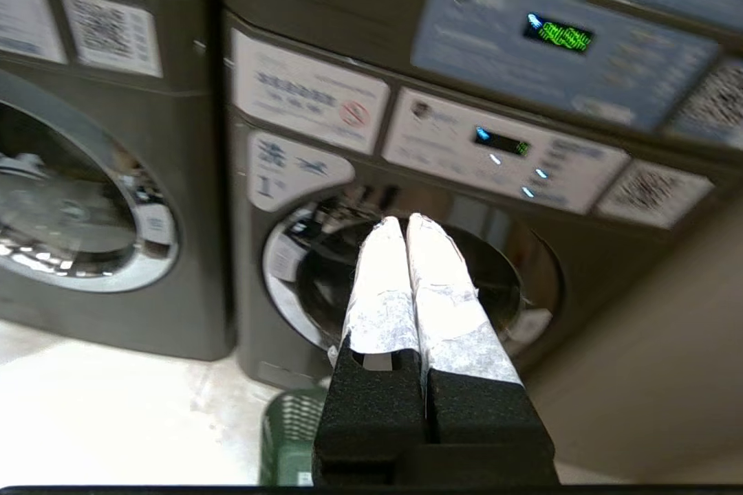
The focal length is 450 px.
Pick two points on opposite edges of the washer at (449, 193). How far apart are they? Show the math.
Real size ≈ 70.2 cm
Edges: (233, 193), (734, 193)
Apparent size = 734 - 233 = 501 px
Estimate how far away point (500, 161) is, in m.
0.56
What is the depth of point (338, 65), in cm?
50.9
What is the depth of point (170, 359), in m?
1.23
